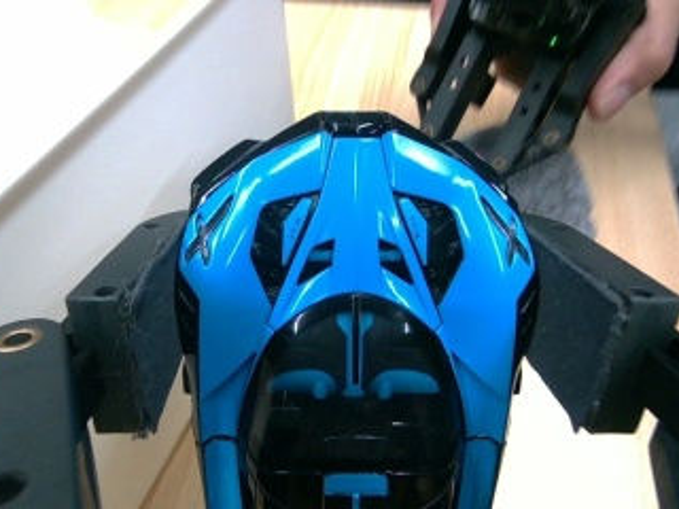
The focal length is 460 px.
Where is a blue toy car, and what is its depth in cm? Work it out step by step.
Position in the image: (357, 281)
Edge pixels: (177, 310), (533, 310)
Apparent size = 533 - 177 = 356 px
True size ≈ 6.3 cm
Distance = focal length × true size / apparent size = 460 × 6.3 / 356 = 8.1 cm
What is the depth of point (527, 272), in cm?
7.9
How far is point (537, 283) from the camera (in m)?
0.081
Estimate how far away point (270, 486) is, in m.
0.079
